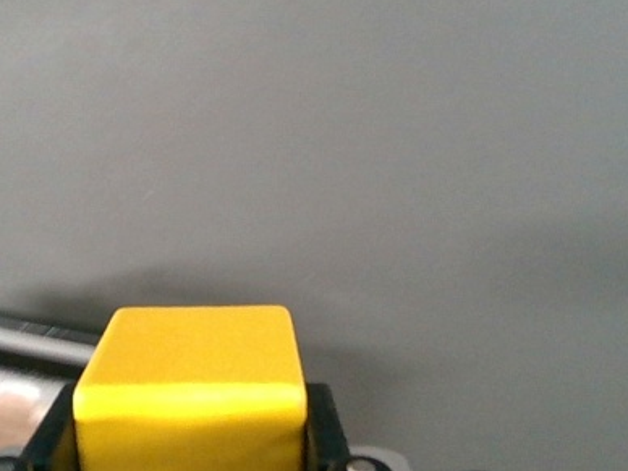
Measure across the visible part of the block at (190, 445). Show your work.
Real size ≈ 4.8 cm
Endpoints: (78, 447), (305, 443)
Apparent size = √((305 - 78)² + (447 - 443)²) = 227 px
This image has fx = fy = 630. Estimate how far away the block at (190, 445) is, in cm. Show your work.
Distance = focal length × real size / apparent size = 630 × 4.8 / 227 = 13.3 cm
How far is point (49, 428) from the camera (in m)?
0.136
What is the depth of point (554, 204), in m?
0.457
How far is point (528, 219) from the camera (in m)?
0.463
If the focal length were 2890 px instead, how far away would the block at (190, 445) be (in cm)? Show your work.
Distance = focal length × real size / apparent size = 2890 × 4.8 / 227 = 61.1 cm
